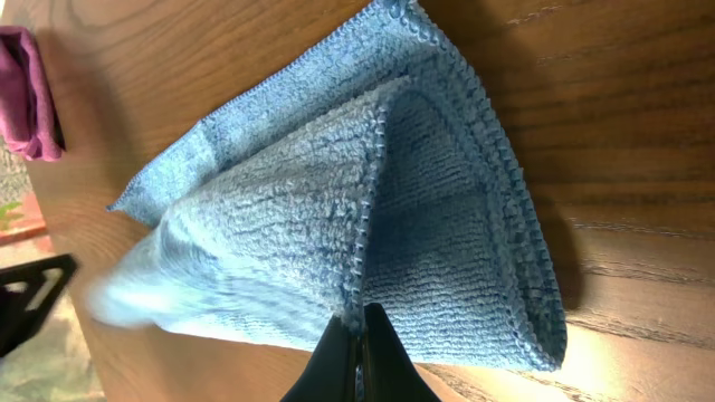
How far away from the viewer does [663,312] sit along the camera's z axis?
0.087m

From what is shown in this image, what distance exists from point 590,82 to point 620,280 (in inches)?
1.98

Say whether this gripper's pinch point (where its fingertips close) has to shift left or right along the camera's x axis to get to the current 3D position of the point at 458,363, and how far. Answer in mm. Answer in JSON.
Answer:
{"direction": "right", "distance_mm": 33}

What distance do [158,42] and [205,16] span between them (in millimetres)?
61

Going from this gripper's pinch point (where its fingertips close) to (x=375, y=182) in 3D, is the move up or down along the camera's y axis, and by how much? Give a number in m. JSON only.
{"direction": "up", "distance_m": 0.039}

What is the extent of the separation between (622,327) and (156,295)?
24.7 centimetres

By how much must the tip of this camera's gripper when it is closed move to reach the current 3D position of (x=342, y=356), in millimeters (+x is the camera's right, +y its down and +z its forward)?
(-2, -6, -28)

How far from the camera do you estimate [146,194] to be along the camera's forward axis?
0.262m

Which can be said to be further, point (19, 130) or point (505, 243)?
point (19, 130)

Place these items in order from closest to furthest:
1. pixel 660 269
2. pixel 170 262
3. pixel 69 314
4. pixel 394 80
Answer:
pixel 660 269 → pixel 394 80 → pixel 170 262 → pixel 69 314

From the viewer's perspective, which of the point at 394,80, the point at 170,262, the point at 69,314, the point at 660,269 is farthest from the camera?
the point at 69,314

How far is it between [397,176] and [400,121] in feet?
0.057

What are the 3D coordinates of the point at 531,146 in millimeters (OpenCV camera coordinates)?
(48, -14, 97)

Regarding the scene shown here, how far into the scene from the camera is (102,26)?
27.1cm

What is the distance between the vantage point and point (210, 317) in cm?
21.2

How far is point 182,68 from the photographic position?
0.683 feet

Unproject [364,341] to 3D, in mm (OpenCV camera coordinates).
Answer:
(2, 30, 76)

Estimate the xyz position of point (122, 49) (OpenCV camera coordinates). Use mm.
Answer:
(-166, -107, 258)

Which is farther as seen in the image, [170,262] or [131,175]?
[131,175]

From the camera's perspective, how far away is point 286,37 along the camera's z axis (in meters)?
0.146

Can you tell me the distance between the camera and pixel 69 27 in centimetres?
32.0

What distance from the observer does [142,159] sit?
287mm

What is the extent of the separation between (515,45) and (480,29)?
0.42 inches

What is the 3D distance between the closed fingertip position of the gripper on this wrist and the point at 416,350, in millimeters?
37

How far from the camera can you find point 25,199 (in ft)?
3.008

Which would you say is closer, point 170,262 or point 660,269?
point 660,269

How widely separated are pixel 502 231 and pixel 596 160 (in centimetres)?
2.9
